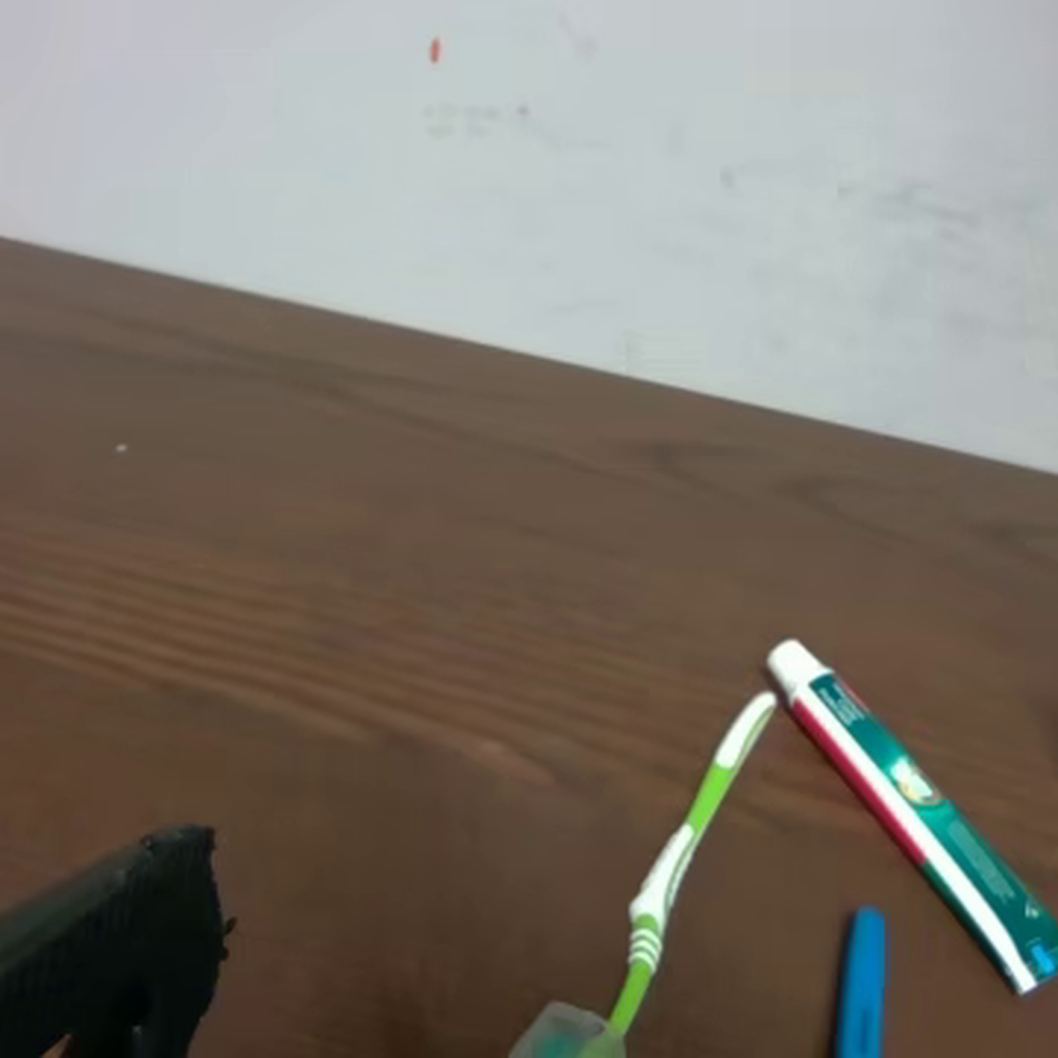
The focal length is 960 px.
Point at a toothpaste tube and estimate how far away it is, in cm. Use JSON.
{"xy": [1006, 915], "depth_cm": 29.4}
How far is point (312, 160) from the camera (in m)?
0.58
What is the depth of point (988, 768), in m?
0.37
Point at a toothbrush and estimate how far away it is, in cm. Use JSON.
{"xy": [653, 906], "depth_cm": 27.7}
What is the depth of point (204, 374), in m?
0.52
